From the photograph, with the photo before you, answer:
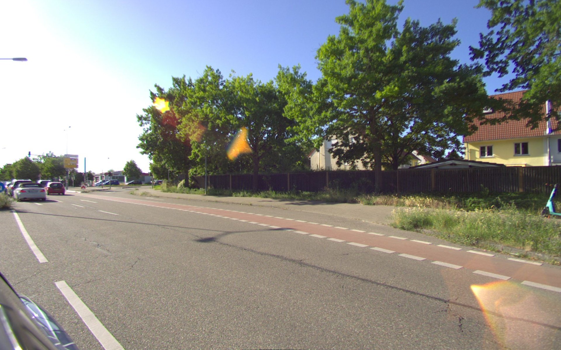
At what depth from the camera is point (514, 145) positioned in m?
28.2

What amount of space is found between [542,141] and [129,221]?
113 feet

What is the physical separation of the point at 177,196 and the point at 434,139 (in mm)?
22565

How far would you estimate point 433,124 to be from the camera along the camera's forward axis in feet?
66.0

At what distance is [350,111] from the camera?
16275 mm

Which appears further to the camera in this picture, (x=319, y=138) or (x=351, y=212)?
(x=319, y=138)

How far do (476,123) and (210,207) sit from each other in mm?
15390

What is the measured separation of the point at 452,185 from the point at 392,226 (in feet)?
29.0

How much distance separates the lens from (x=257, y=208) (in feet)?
56.5

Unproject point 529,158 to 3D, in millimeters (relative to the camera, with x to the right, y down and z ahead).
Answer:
(23915, -1450, 27479)

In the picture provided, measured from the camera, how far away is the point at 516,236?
22.2 feet

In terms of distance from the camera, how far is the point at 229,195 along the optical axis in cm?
2731

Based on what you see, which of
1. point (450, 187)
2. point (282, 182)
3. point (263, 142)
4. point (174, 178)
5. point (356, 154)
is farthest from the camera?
point (174, 178)

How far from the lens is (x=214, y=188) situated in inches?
1301

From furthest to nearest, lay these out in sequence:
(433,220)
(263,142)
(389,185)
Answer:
(263,142) → (389,185) → (433,220)

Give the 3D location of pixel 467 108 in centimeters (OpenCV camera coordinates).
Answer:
(907, -304, 1385)

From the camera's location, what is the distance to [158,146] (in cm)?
3194

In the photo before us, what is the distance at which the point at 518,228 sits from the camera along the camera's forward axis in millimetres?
7239

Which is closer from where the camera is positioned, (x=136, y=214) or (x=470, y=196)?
(x=136, y=214)

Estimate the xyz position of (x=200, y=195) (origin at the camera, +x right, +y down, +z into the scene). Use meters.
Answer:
(-7.67, 2.08, 29.33)

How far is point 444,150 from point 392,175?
5279 mm

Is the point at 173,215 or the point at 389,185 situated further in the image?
the point at 389,185

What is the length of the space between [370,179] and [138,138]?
24837 mm
